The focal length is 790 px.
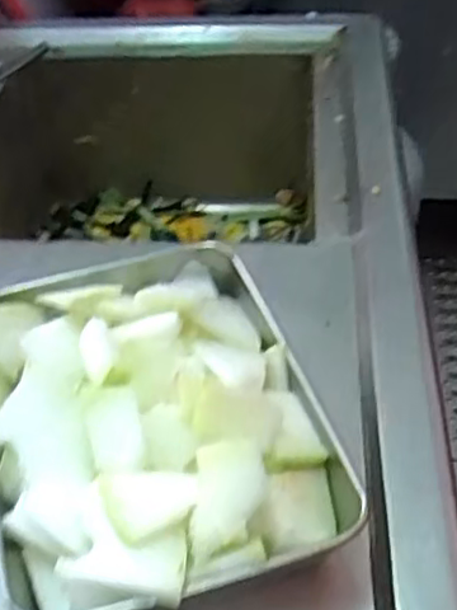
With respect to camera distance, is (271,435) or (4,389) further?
(4,389)

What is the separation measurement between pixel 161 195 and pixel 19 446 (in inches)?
26.05

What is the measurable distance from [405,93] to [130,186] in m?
0.658

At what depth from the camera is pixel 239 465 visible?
0.422 metres

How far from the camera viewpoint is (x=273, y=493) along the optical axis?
1.446ft

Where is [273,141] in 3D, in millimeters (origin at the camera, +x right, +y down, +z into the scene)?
(57, -209, 1024)

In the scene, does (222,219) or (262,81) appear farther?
(222,219)

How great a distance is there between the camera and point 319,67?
87.8 centimetres

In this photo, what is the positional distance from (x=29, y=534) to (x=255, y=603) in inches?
5.34

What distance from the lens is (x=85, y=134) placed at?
3.249ft

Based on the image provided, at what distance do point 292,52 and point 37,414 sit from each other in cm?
61.5

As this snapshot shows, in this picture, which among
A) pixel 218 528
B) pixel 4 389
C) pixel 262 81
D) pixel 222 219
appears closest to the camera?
pixel 218 528

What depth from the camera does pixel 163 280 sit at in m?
0.572

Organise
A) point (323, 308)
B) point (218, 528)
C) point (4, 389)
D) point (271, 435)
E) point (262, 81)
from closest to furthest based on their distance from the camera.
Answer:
point (218, 528)
point (271, 435)
point (4, 389)
point (323, 308)
point (262, 81)

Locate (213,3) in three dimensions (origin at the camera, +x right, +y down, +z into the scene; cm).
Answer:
(-2.5, -47.6, 126.0)

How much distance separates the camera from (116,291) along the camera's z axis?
1.749 feet

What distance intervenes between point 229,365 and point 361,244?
22.5 centimetres

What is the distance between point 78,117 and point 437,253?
3.568 feet

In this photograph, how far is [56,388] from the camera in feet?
1.504

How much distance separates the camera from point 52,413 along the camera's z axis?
450 mm

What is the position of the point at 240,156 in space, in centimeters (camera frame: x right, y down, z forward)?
(1.5, -19.4, 104.8)

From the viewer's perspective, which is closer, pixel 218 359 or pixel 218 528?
pixel 218 528

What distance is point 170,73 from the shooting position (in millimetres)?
925
